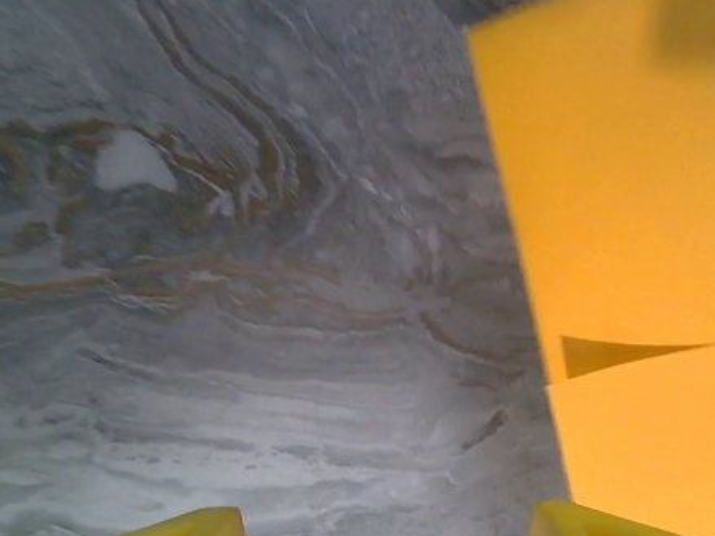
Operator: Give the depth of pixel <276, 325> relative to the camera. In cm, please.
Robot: Approx. 19.8 cm
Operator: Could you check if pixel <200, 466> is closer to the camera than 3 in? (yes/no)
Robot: No
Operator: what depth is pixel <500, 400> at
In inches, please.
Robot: Approx. 9.4 in
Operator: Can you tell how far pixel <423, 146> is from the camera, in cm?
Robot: Approx. 23.9 cm
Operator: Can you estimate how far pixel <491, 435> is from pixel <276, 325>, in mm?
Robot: Approx. 93 mm
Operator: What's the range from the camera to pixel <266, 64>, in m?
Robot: Approx. 0.211 m
